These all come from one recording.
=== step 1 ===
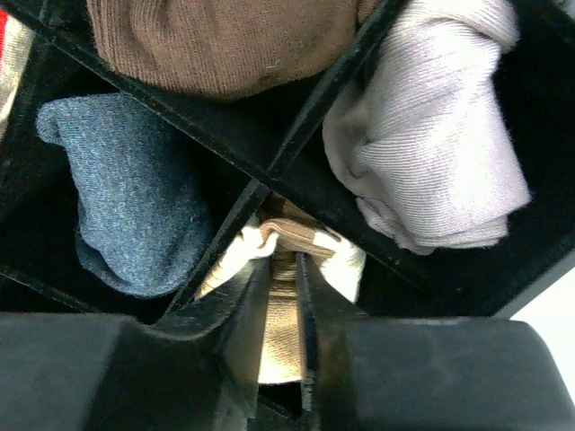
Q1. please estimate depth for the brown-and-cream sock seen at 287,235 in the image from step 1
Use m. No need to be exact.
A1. About 0.13 m.

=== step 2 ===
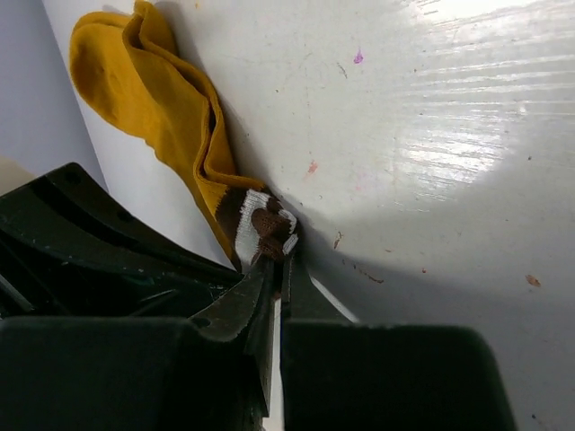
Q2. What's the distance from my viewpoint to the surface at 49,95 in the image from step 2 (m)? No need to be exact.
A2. I'd say 0.58 m.

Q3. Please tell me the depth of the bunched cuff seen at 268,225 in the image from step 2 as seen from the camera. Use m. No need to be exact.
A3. Maybe 0.14 m.

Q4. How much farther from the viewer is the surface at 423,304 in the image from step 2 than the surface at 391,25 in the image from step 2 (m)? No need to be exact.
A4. Roughly 0.02 m farther from the camera.

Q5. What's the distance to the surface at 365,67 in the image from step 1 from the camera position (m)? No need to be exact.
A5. It's about 0.12 m away.

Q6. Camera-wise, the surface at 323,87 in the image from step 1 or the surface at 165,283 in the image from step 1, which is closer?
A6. The surface at 323,87 in the image from step 1, it seems.

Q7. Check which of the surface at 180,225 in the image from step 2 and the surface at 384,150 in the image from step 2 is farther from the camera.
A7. The surface at 180,225 in the image from step 2 lies farther out.

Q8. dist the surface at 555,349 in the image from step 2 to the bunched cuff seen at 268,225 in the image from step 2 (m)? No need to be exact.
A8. Roughly 0.10 m in a straight line.

